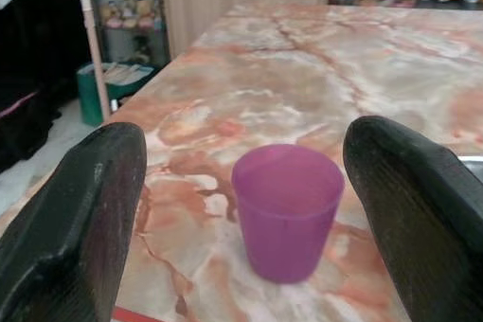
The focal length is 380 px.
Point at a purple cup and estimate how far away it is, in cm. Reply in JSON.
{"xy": [287, 185], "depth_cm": 26.6}
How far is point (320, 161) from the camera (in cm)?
27.2
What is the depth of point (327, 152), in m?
0.415
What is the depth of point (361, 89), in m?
0.543
